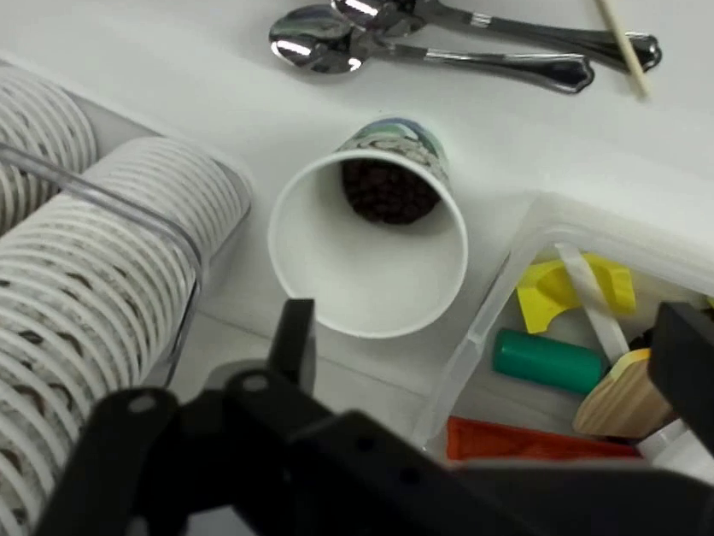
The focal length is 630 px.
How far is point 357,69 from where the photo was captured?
1.134 ft

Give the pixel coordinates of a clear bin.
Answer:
(487, 332)

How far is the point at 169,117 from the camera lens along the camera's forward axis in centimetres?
37.8

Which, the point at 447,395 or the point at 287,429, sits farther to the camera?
the point at 447,395

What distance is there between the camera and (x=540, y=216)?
1.186 feet

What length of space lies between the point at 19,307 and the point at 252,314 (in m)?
0.21

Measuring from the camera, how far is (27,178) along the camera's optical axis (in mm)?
338

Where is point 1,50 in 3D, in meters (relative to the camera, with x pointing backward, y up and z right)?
(-0.377, 0.131, -0.214)

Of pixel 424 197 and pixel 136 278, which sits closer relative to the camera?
pixel 136 278

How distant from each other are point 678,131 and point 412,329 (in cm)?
18.5

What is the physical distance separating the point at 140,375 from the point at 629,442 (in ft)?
0.98

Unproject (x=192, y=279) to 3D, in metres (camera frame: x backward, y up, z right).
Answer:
(-0.310, -0.006, -0.081)

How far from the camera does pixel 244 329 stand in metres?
0.44

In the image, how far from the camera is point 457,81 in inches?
13.37

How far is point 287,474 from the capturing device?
0.322 ft

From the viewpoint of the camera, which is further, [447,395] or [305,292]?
[447,395]

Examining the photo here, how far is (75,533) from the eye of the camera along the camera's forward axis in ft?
0.27

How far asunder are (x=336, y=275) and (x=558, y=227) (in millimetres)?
132
